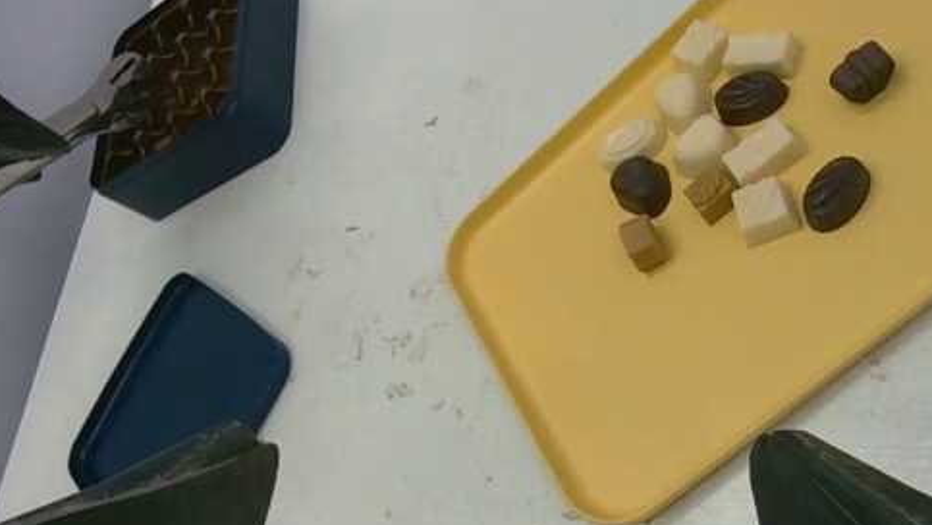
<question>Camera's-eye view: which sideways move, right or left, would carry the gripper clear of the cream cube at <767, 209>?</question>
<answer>Left.</answer>
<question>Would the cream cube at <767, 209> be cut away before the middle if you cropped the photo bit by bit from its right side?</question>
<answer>Yes.</answer>
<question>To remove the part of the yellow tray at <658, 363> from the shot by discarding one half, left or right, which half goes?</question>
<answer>Right.</answer>
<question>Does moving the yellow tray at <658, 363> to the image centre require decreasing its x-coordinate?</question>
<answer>Yes.</answer>
